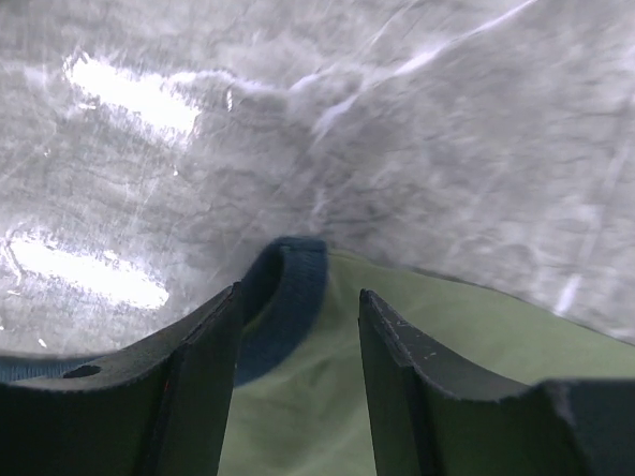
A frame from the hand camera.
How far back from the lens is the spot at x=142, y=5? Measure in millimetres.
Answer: Approximately 141 millimetres
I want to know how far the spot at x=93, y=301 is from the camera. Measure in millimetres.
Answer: Approximately 160 millimetres
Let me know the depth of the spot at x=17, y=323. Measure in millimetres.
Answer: Approximately 156 millimetres
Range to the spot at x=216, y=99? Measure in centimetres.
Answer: Approximately 15.2 centimetres
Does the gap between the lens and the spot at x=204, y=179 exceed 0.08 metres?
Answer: Yes
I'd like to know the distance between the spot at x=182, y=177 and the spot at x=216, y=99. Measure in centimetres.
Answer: Approximately 3.1 centimetres
